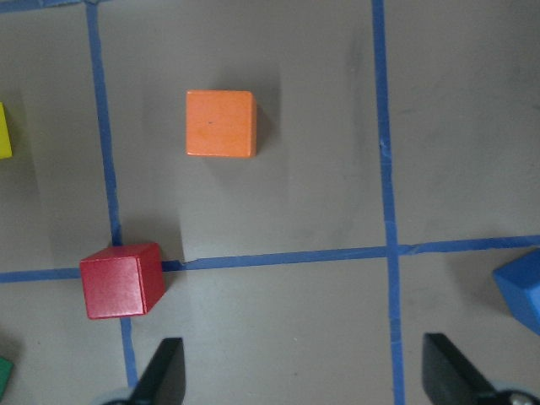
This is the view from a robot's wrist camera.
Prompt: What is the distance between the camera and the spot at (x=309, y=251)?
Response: Around 34.6 cm.

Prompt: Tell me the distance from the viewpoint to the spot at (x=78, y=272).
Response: Around 35.7 cm.

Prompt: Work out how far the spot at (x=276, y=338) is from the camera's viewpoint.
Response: Around 35.6 cm.

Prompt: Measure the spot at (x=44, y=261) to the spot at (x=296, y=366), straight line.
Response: Around 24.9 cm.

